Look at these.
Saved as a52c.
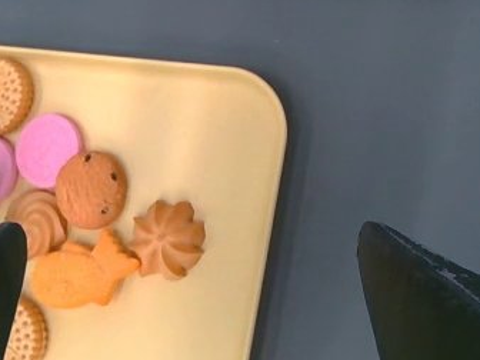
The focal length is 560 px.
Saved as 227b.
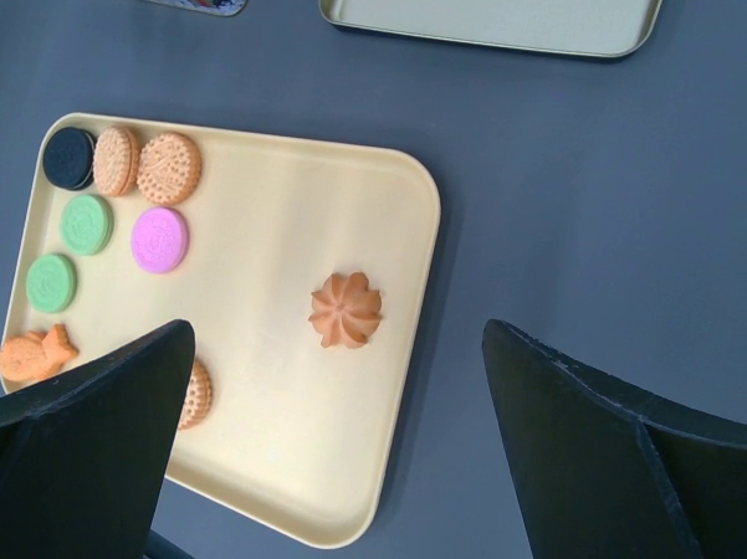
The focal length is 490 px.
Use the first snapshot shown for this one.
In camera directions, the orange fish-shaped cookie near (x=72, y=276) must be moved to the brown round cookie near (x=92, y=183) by 1 cm right, 5 cm up and 0 cm forward.
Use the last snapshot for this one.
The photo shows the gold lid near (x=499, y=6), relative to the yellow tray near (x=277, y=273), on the right.
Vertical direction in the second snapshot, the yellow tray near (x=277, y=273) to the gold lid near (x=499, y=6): up.
